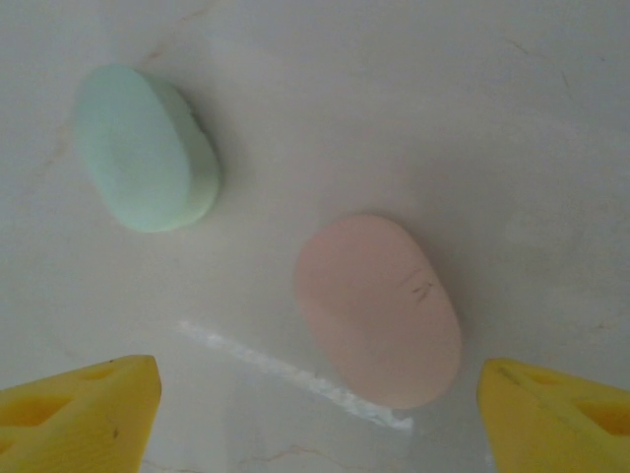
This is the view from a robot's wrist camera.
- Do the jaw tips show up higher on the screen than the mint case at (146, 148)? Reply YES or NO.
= NO.
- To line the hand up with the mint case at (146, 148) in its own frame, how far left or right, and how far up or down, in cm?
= left: 5.6; up: 4.2
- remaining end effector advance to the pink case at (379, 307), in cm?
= 2.1
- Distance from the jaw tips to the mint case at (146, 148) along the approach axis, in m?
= 0.055
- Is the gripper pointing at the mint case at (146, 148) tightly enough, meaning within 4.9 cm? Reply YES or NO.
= NO.
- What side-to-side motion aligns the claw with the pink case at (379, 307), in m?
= right: 0.017
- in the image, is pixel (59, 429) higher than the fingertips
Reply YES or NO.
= NO.
